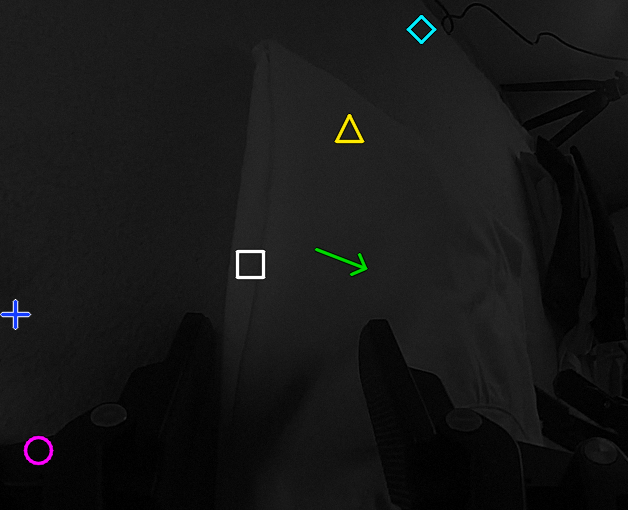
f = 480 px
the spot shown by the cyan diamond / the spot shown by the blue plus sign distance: 39 cm
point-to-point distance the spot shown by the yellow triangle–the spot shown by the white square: 8 cm
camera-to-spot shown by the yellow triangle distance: 18 cm
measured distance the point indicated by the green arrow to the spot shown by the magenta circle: 12 cm
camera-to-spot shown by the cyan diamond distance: 38 cm
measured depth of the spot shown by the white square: 14 cm
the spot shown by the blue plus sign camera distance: 9 cm
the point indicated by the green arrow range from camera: 17 cm
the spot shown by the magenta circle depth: 7 cm
